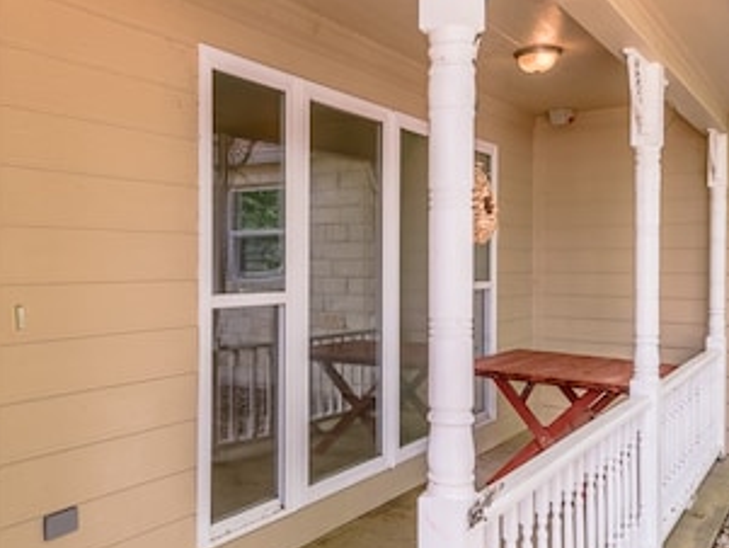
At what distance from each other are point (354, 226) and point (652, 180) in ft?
4.62

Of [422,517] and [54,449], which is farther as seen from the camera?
[54,449]

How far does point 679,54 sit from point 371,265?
1.80m

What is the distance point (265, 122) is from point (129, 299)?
1.08m

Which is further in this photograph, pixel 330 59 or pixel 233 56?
pixel 330 59

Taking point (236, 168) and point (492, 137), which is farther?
point (492, 137)

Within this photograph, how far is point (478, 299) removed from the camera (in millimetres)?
5299

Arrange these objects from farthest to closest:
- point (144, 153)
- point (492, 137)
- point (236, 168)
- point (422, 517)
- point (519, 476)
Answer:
point (492, 137) → point (236, 168) → point (144, 153) → point (519, 476) → point (422, 517)

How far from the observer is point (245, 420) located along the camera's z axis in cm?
311

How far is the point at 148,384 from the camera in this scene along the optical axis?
2601mm

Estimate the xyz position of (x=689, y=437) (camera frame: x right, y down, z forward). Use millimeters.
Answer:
(1744, 891, 4148)

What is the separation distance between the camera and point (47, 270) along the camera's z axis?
2224mm

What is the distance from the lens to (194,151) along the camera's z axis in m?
2.78

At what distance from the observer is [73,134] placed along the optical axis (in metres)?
2.30

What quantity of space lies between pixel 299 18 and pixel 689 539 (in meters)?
3.15

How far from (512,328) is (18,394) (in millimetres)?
4100

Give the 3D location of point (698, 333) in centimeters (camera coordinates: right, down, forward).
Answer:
(238, 43, 550)

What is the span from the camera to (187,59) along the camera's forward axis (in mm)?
2741

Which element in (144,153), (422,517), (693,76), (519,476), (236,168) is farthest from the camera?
(693,76)

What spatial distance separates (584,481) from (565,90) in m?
3.27

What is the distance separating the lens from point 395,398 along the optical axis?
4.08 metres

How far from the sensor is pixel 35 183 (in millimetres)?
2182

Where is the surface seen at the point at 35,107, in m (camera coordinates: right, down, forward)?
(-1.02, -0.51, 2.18)
